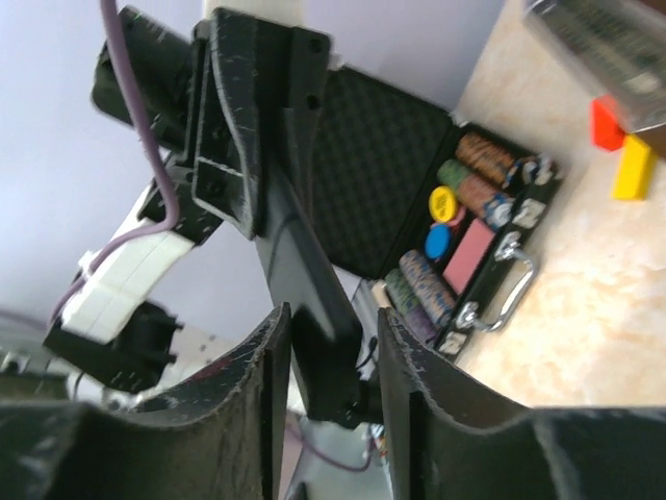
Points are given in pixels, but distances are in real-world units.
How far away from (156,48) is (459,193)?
0.413 meters

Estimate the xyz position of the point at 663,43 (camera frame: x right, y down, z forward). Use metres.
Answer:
(0.205, -0.128, 0.269)

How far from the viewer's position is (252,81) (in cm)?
22.3

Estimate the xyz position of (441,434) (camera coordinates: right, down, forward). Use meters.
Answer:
(0.016, 0.027, 0.065)

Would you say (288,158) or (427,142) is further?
(427,142)

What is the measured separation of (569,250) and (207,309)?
2.197 feet

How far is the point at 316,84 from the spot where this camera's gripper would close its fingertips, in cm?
14.0

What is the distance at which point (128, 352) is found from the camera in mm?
482

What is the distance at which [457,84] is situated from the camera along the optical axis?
77.9 cm

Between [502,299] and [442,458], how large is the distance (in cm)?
49.0

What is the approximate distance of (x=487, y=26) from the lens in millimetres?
742

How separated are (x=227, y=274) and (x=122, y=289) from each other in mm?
442

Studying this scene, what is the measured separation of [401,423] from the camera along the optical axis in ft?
0.361

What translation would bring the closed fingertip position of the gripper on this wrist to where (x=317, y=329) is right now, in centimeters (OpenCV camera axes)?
(-0.6, 0.2, -1.7)

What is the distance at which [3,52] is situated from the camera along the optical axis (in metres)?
0.652

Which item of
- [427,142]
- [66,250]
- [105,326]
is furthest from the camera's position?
[66,250]

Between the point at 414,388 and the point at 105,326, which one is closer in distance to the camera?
the point at 414,388

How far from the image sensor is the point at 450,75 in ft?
2.520

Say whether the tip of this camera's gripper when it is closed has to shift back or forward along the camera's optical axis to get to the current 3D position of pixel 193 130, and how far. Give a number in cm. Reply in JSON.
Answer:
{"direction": "forward", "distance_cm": 10.5}

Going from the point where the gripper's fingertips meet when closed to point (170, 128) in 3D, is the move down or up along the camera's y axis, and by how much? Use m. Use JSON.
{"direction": "up", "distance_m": 0.106}

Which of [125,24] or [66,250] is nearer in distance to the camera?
[125,24]

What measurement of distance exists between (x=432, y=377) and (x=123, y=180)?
782 millimetres

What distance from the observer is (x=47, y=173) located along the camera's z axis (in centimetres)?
73.6

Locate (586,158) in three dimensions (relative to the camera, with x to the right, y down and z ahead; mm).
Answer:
(264, -95, 458)

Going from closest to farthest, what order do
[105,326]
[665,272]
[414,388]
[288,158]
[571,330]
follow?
[414,388]
[288,158]
[665,272]
[571,330]
[105,326]

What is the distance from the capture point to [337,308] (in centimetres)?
13.0

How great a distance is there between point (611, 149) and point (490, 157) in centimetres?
14.5
